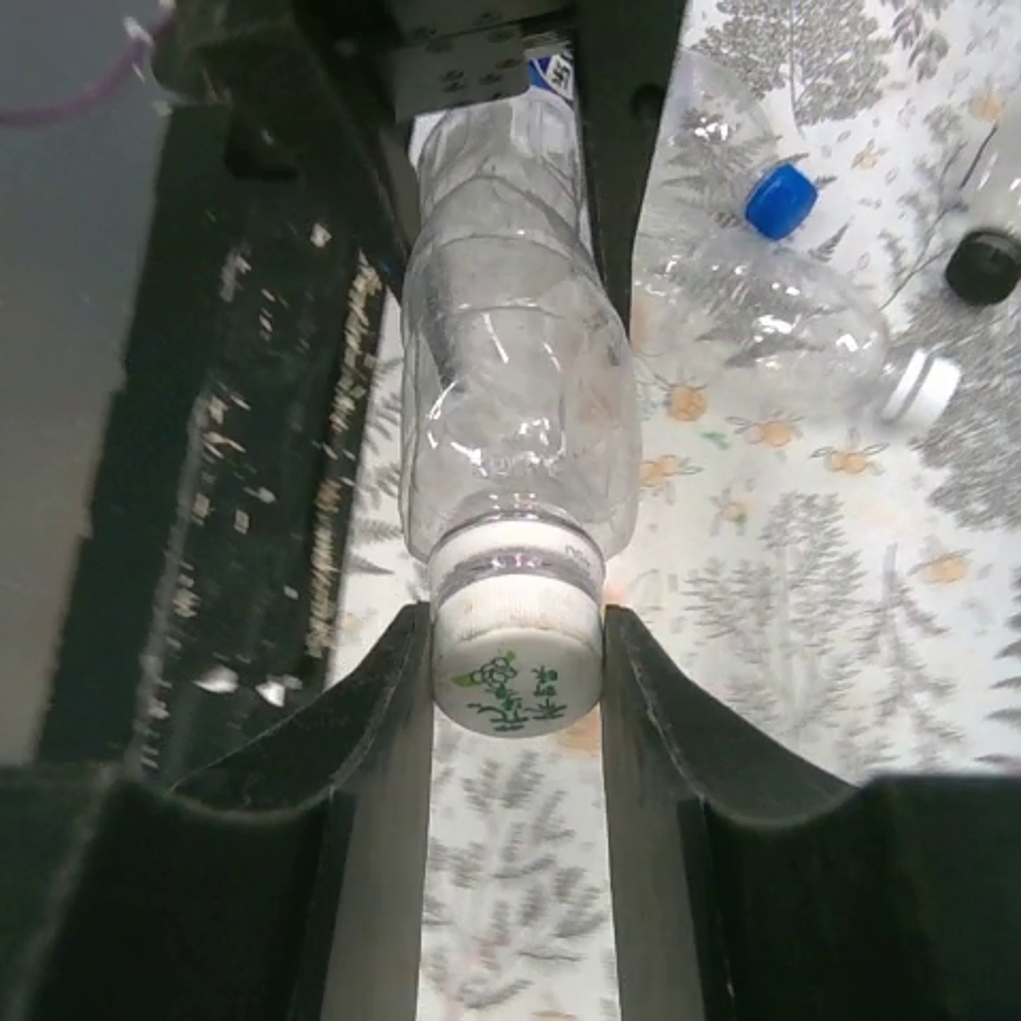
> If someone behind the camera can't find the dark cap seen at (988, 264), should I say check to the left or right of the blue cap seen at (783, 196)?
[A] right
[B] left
A
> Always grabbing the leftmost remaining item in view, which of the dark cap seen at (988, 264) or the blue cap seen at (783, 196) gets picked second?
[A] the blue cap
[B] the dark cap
B
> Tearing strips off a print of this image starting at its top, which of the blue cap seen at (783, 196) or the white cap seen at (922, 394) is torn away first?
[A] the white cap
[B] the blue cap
B
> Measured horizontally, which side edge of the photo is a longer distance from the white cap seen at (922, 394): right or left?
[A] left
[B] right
A
